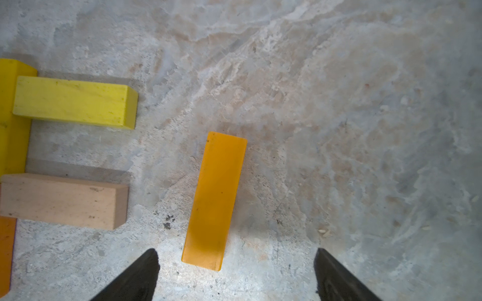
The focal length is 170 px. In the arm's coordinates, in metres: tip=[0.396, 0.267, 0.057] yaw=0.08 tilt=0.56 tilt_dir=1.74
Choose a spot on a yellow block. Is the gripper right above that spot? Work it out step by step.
Yellow block: at (215, 197)
Going straight down, the gripper lands at: (237, 232)
Error right in the image ≈ -0.016 m
Error up in the image ≈ 0.027 m
Image right, in the arm's axes = (cos(yaw), sin(yaw)) = (cos(0.08), sin(0.08)) = (0.997, 0.080)
Image up, in the arm's axes = (-sin(yaw), cos(yaw)) = (-0.080, 0.997)
Move = error right * image right + error up * image up = -0.016 * (0.997, 0.080) + 0.027 * (-0.080, 0.997) = (-0.018, 0.026) m
Target = tip + move = (0.396, 0.267) + (-0.018, 0.026) = (0.378, 0.293) m
Distance to move = sqrt((-0.018)^2 + 0.026^2) = 0.032 m
Lined up (within 0.02 m)? 0.032 >= 0.02, so no
